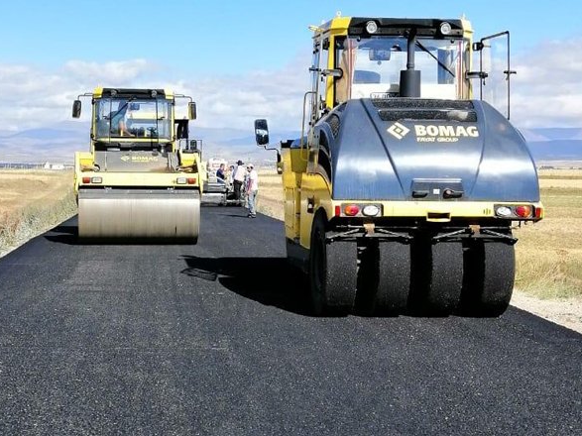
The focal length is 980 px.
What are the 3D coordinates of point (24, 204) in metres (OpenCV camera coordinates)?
(-12.02, -0.60, 43.59)

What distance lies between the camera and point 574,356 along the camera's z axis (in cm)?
808

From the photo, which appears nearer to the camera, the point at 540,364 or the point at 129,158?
the point at 540,364

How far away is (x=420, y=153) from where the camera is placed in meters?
9.24

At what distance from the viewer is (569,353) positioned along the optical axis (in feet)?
26.9

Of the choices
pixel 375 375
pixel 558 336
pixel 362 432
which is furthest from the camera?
pixel 558 336

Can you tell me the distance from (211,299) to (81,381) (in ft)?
13.2

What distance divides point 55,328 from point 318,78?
4.34m

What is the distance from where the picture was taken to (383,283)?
9.26m

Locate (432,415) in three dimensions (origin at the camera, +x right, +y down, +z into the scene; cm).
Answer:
(89, 124, 619)

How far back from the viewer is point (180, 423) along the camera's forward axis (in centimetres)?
589

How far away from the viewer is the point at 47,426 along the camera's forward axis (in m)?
5.77

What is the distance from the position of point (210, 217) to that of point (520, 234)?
921 cm

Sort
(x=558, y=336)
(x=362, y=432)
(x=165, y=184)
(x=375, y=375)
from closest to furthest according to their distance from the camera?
(x=362, y=432) → (x=375, y=375) → (x=558, y=336) → (x=165, y=184)

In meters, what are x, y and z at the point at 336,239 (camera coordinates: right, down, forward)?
(0.43, 0.20, 9.30)

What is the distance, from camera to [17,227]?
2171 centimetres

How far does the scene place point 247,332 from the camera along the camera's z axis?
29.0ft

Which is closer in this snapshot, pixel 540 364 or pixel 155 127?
pixel 540 364

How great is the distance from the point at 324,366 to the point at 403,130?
9.23 ft

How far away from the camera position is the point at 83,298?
1085 centimetres

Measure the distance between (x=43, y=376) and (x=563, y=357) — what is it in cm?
413

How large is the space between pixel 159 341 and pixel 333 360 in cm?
161
